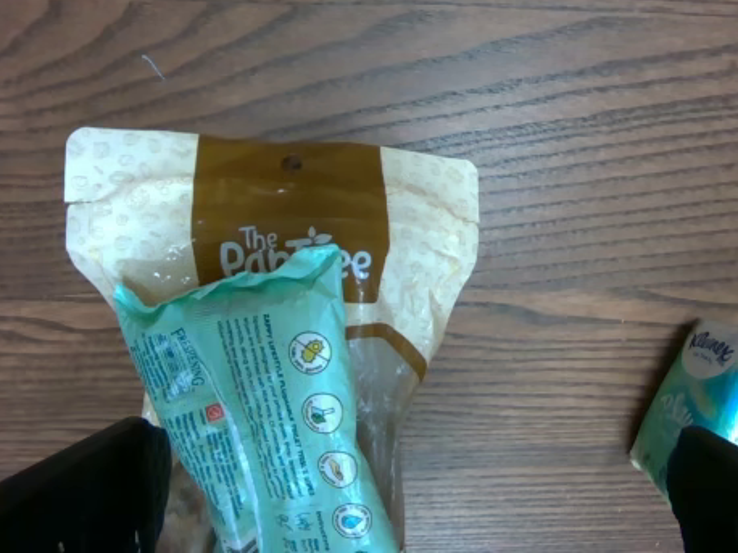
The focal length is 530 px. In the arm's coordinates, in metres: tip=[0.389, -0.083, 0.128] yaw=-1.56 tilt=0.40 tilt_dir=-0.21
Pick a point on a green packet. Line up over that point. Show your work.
Green packet: at (276, 408)
Where the gripper would land: (386, 336)
Offset right in the image ≈ -0.035 m
Offset up in the image ≈ -0.015 m
Image right, in the arm's axes = (cos(yaw), sin(yaw)) = (cos(-1.56), sin(-1.56)) = (0.011, -1.000)
Image up, in the arm's axes = (-sin(yaw), cos(yaw)) = (1.000, 0.011)
Move = offset right × image right + offset up × image up = -0.035 × (0.011, -1.000) + (-0.015) × (1.000, 0.011) = (-0.015, 0.035) m
Target = tip + move = (0.389, -0.083) + (-0.015, 0.035) = (0.374, -0.048) m
Distance to move = √((-0.015)² + 0.035²) = 0.038 m
Lined up to begin with (within 0.02 m)? 0.038 ≥ 0.02, so no
